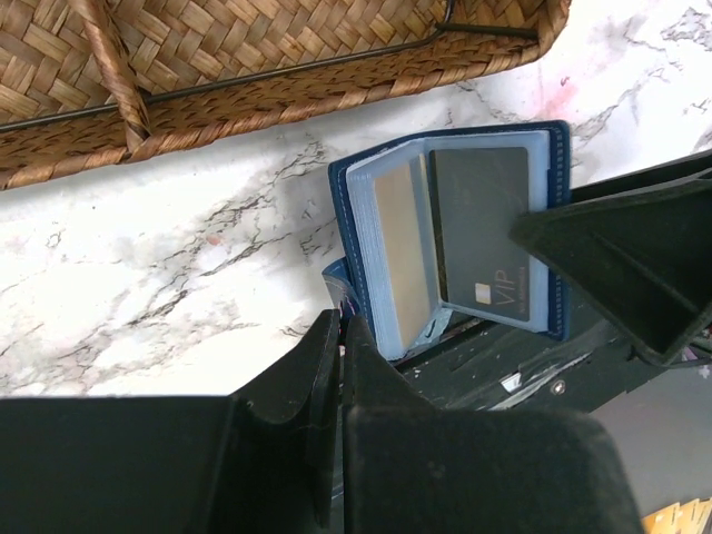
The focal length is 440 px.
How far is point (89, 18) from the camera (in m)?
0.101
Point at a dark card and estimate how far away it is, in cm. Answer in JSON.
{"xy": [478, 184], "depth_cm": 20.3}
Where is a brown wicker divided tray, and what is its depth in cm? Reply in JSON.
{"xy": [109, 82], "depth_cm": 10.9}
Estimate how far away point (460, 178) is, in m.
0.207
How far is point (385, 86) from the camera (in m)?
0.141
